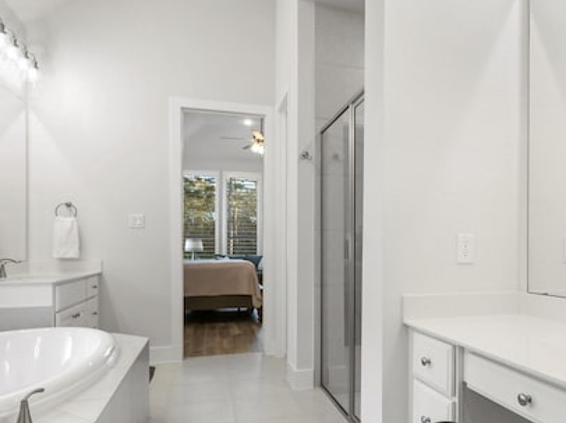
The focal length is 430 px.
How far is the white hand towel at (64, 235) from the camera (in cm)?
331.1
